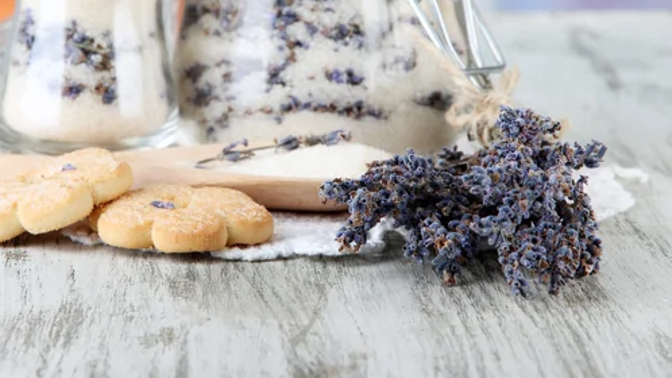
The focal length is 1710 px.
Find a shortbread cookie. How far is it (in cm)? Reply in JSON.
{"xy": [182, 219], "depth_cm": 50.8}
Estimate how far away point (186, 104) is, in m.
0.604
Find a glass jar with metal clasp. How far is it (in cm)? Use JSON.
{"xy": [325, 16], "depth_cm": 57.6}
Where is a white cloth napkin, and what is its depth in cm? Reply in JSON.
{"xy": [325, 226], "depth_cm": 53.7}
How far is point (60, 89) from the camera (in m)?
0.574
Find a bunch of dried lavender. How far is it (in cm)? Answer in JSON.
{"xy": [487, 203], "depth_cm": 48.7}
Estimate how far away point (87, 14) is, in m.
0.572
